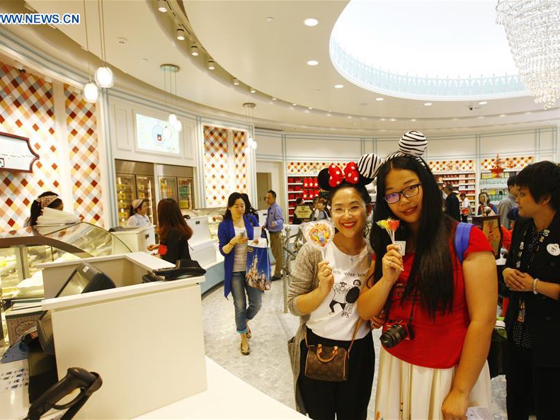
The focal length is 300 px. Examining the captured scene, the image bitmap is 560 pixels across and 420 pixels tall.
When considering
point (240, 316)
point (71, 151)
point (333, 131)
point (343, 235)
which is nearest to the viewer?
point (343, 235)

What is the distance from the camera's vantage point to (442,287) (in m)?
1.13

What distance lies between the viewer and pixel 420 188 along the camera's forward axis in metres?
1.22

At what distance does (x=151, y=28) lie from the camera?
412 centimetres

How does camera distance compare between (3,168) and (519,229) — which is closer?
(519,229)

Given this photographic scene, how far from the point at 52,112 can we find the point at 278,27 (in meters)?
4.21

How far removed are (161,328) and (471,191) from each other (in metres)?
14.6

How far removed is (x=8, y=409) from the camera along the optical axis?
1.06 m

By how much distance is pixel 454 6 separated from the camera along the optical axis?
6957mm

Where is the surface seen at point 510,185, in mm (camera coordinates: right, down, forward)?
(1865, -199, 2337)

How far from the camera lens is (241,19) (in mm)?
4025

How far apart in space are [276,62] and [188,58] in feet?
5.07

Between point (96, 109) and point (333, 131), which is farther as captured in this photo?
point (333, 131)

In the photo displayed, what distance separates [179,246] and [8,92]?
156 inches

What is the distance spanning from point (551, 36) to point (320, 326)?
4.93 meters

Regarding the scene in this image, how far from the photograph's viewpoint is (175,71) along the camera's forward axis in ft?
18.4

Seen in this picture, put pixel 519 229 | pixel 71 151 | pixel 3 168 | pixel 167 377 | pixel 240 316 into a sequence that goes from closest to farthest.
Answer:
1. pixel 167 377
2. pixel 519 229
3. pixel 240 316
4. pixel 3 168
5. pixel 71 151

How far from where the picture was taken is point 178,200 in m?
7.83

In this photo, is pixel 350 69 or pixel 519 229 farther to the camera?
pixel 350 69

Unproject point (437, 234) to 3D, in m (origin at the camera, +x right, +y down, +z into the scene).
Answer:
(0.64, 0.10, 1.18)

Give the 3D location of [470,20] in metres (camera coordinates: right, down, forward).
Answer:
(4.98, -4.96, 7.60)

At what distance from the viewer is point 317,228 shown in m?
1.46

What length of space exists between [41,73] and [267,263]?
4677mm
